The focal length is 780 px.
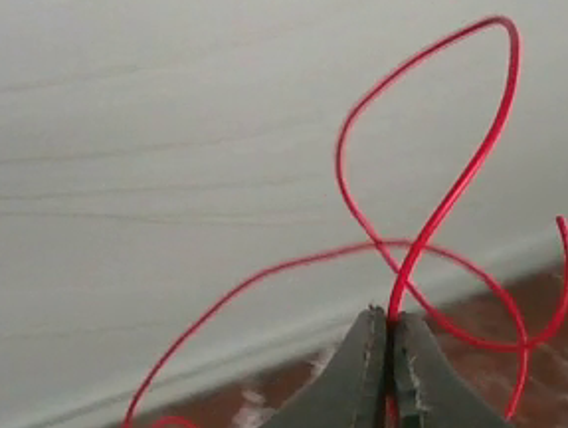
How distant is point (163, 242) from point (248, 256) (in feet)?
0.28

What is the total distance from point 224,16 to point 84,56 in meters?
0.09

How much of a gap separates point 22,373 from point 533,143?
495 mm

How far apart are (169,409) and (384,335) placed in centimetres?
58.6

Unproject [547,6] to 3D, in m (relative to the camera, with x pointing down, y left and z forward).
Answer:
(-0.168, -0.213, 0.607)

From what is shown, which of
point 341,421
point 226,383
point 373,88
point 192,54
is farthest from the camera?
point 226,383

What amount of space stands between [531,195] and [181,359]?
1.313ft

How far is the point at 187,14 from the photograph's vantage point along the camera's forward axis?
0.47 m

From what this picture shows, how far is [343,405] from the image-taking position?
94 millimetres

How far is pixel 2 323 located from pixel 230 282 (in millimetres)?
178

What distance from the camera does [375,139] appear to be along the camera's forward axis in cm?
62.1

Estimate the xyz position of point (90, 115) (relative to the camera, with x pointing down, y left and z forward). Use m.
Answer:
(-0.059, 0.115, 0.486)

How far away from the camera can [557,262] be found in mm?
885

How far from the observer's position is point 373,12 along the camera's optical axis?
52.7 cm

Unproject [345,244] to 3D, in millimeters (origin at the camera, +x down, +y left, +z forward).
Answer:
(28, -57, 704)

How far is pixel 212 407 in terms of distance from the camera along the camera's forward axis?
2.269 feet

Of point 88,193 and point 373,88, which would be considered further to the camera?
point 373,88

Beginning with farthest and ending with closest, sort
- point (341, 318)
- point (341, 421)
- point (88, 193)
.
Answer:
point (341, 318), point (88, 193), point (341, 421)

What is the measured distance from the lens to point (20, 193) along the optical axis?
0.50 metres

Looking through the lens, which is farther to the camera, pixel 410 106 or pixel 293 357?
pixel 293 357

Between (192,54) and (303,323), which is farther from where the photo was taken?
(303,323)

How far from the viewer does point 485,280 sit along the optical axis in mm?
837

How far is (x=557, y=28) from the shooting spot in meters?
0.63
